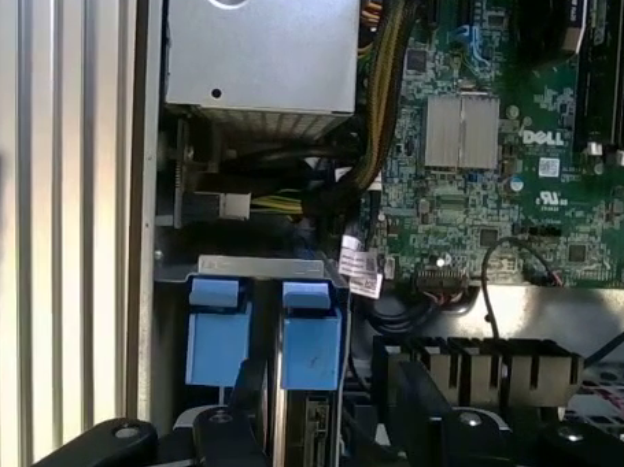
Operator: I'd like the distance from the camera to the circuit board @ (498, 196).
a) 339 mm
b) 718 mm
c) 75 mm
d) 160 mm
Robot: a)
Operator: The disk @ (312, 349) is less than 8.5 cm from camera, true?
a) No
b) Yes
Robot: a)
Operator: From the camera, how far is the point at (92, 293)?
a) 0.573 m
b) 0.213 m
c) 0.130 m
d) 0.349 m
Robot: d)
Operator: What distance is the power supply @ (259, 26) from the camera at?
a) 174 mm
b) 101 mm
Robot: a)
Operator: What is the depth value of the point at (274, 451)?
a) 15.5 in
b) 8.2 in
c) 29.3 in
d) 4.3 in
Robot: b)
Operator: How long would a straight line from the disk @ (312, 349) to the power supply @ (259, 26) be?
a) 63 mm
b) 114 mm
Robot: b)
